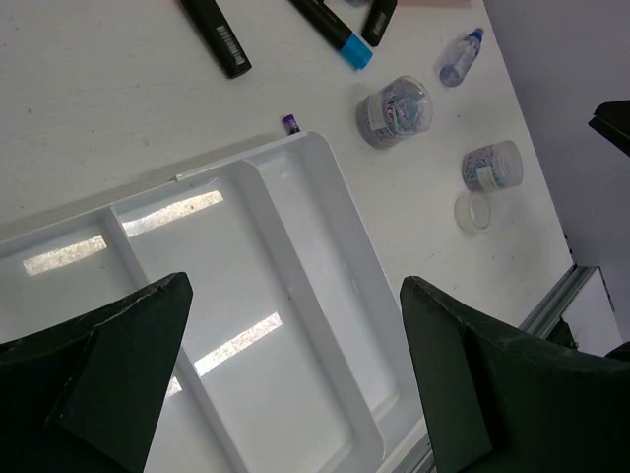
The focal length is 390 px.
Which one's further back, point 113,167 or the white tray at 284,286?
white tray at 284,286
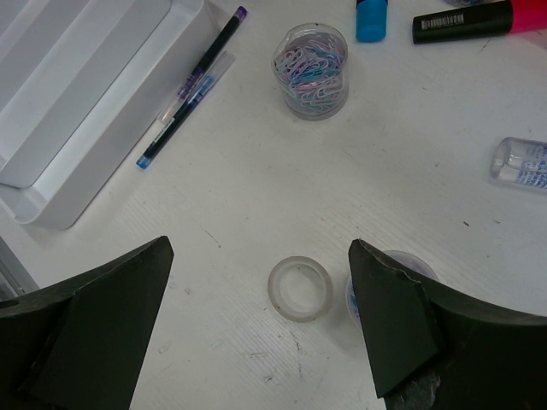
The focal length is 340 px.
Which one's further back, point 120,359 or point 405,137?
point 405,137
